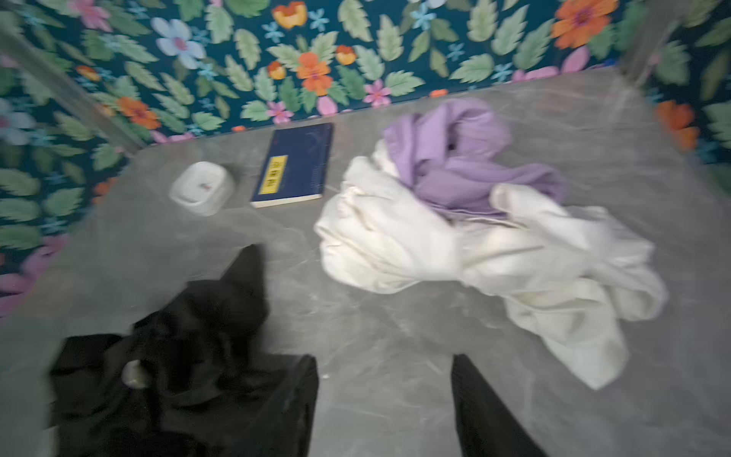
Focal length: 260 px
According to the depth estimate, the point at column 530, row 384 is ten inches from the camera.
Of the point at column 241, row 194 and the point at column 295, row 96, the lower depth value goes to the point at column 241, row 194.
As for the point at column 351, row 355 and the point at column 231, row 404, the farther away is the point at column 351, row 355.
